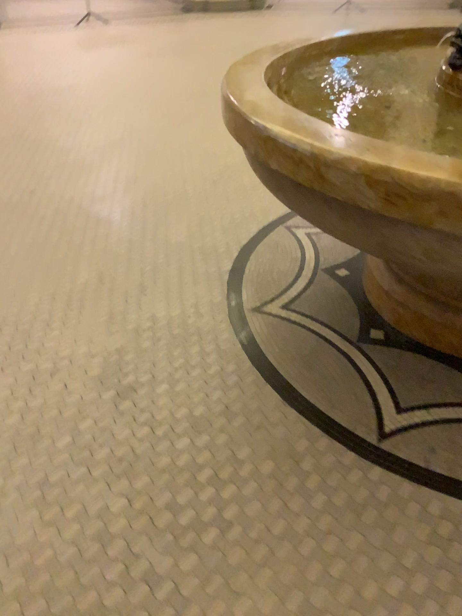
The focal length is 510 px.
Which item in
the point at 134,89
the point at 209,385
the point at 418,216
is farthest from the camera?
the point at 134,89

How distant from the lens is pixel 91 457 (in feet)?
4.63

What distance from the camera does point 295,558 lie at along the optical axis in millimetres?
1169

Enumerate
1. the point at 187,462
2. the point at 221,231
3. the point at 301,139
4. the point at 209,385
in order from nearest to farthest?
the point at 301,139 < the point at 187,462 < the point at 209,385 < the point at 221,231

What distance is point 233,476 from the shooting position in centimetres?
135

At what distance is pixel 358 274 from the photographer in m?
2.08

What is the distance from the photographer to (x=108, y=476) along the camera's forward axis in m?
1.36

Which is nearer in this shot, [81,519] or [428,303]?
[81,519]

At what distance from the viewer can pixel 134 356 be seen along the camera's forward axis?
5.74 feet

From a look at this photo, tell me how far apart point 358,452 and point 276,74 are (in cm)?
132

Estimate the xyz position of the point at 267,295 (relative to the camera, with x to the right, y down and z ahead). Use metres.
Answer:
(0.15, -0.02, 2.00)

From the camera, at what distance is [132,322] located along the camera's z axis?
6.22ft

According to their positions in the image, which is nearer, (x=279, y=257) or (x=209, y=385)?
(x=209, y=385)

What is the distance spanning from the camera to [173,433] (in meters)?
1.47

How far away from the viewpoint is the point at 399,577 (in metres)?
1.12

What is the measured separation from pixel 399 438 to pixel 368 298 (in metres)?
0.65

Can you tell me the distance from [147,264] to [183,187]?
2.77 ft

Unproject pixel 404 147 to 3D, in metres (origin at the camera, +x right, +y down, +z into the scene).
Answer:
(0.38, -0.34, 1.12)

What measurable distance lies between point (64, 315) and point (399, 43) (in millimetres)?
1793

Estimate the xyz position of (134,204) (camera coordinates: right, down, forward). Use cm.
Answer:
(-51, -52, 274)

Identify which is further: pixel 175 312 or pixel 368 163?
pixel 175 312

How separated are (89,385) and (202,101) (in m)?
3.49

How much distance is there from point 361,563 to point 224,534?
321 mm
